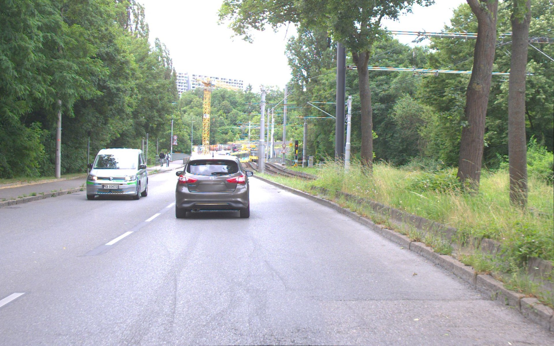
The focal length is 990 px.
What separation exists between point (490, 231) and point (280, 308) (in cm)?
493

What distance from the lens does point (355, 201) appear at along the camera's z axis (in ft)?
85.8

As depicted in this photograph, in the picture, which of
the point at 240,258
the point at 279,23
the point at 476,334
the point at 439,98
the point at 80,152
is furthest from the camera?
the point at 439,98

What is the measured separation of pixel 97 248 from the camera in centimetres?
1584

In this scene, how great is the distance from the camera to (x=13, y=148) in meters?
48.3

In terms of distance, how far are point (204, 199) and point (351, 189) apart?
890cm

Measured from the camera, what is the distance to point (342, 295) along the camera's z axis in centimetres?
1093

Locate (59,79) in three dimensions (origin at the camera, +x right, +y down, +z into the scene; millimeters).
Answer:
(-8905, -3706, 40781)

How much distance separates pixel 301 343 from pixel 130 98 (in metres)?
44.7

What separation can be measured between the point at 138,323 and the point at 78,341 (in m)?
0.97

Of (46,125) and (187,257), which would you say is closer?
(187,257)

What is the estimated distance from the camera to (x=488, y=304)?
33.6 feet

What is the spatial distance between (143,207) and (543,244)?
19.1m

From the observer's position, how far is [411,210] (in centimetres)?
1991

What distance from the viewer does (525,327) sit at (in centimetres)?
890

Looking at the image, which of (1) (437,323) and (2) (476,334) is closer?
(2) (476,334)

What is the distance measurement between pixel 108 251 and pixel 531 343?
8743mm

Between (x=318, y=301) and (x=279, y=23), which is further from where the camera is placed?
(x=279, y=23)

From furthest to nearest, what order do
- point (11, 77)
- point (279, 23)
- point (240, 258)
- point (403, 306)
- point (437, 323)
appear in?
point (11, 77), point (279, 23), point (240, 258), point (403, 306), point (437, 323)

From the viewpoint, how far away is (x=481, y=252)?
43.4 feet

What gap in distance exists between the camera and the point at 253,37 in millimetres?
34462

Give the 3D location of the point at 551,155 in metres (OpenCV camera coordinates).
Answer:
(16.28, -0.82, 58.17)

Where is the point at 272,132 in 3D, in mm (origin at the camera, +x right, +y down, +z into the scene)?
(-176, -2768, 74654)
